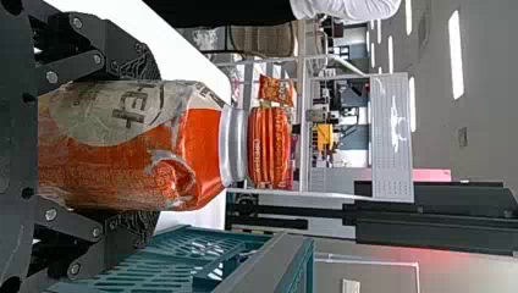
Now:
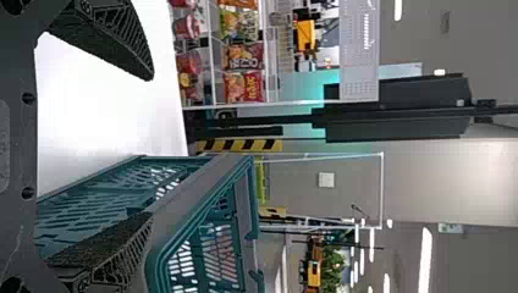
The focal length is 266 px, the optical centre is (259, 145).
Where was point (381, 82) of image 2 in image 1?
[416, 184]
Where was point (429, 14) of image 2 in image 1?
[446, 128]
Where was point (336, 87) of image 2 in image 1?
[369, 184]
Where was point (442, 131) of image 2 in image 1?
[492, 244]
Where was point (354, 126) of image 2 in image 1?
[389, 227]
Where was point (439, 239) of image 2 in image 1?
out of view
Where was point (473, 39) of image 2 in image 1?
[496, 154]
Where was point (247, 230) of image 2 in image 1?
out of view
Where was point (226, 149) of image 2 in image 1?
hidden
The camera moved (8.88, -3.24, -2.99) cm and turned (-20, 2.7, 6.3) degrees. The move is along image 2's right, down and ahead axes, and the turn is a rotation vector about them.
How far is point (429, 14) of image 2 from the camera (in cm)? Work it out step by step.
Match in image 1: (446, 128)
Lens distortion: small
Corrected for the turn = (446, 128) rotated by (20, -2.7, -6.3) degrees = (437, 9)
Shift in x = 437 − 429 = 8 px, too small to triangulate
Depth by eye ≈ 382.2 cm
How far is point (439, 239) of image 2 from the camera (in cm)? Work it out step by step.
Match in image 1: out of view, so can't triangulate
Depth by eye ≈ 353.0 cm
